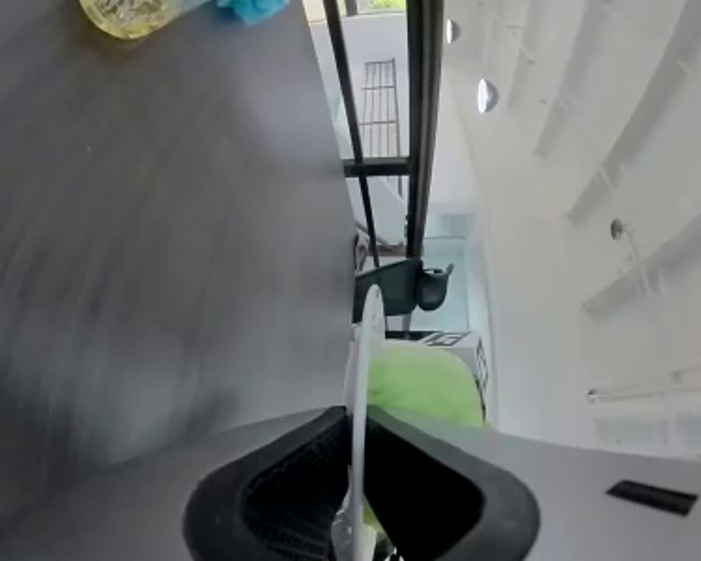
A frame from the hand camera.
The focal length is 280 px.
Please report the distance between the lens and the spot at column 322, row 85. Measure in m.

0.52

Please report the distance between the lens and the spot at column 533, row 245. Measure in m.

3.76

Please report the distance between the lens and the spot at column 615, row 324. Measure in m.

2.55

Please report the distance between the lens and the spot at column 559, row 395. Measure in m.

3.14

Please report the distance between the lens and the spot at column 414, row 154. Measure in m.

0.78

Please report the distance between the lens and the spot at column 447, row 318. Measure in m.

4.73

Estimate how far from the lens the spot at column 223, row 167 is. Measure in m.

0.23

